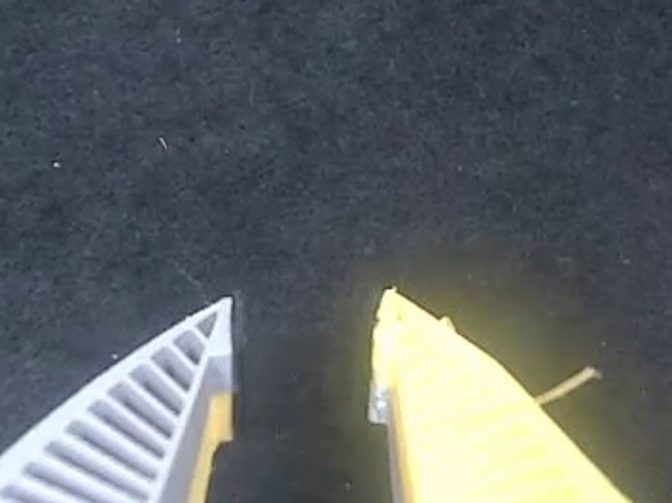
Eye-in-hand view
(1) what depth is the spot at pixel (76, 84) at
a. 0.19 m
b. 0.11 m
c. 0.52 m
d. 0.31 m
Solution: a
(2) Is distance camera to the spot at pixel (78, 93) smaller than 0.4 m?
a. Yes
b. No
Solution: a
(3) Where along the depth axis is the spot at pixel (612, 101), counting from the camera?
a. 0.22 m
b. 0.13 m
Solution: a
